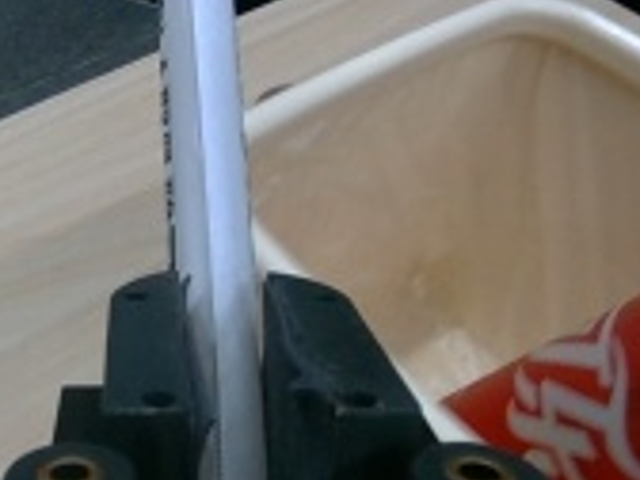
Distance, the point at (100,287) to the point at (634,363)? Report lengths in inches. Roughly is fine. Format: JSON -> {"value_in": 9}
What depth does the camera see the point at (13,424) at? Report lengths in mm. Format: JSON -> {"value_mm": 296}
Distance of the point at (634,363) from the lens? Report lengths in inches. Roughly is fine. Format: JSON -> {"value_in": 7}
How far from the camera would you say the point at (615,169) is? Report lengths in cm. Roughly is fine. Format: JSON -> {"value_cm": 29}
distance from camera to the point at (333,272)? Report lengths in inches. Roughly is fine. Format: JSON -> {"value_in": 12}
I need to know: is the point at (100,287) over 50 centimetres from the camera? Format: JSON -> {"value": false}
